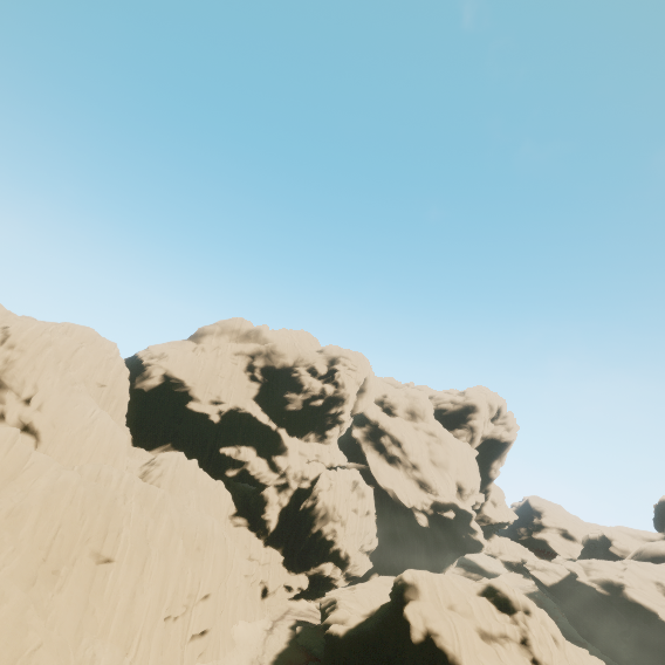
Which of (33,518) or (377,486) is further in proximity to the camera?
(377,486)

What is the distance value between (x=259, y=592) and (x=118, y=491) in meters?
25.3

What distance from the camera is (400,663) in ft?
94.5

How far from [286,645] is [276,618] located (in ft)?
20.3

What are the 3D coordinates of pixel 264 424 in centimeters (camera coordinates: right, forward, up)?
(-1069, 5749, -1455)

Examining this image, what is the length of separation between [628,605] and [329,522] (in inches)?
1593

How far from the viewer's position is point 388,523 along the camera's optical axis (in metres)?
64.6

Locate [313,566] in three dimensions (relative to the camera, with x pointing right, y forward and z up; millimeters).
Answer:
(-2763, 51512, -32909)

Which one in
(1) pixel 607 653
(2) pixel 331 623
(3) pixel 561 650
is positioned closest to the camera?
(3) pixel 561 650

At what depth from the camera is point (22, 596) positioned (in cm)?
1484

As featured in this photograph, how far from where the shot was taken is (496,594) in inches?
1230

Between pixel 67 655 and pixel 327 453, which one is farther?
pixel 327 453

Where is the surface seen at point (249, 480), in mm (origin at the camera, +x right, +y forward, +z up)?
(-11847, 52704, -21420)

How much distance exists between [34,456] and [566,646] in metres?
42.0

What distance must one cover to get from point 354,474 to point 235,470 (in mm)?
24726

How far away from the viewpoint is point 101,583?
22.3 m

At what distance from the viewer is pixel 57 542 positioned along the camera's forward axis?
2050 cm

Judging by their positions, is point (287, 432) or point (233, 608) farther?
point (287, 432)

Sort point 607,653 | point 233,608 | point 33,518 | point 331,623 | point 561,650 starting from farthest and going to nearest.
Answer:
point 607,653, point 233,608, point 331,623, point 561,650, point 33,518

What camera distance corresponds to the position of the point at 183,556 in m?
29.2

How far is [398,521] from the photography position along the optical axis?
65.6m

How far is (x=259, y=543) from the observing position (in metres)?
47.4

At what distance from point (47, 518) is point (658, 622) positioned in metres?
66.5
